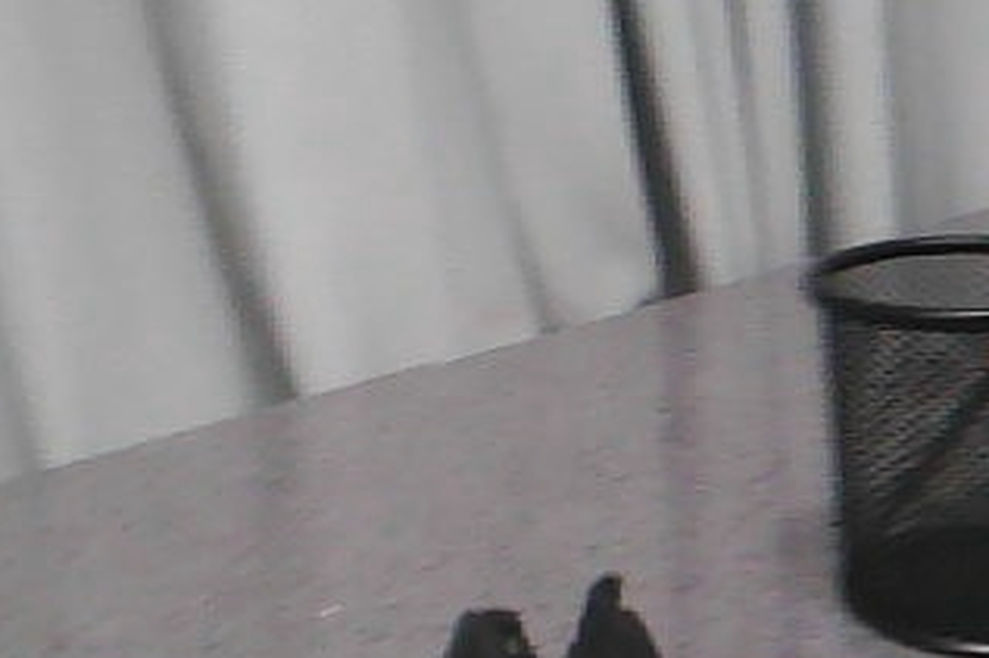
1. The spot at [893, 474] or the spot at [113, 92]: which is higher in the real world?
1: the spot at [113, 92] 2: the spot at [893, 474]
1
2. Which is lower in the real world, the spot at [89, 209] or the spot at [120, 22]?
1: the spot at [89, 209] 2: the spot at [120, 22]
1
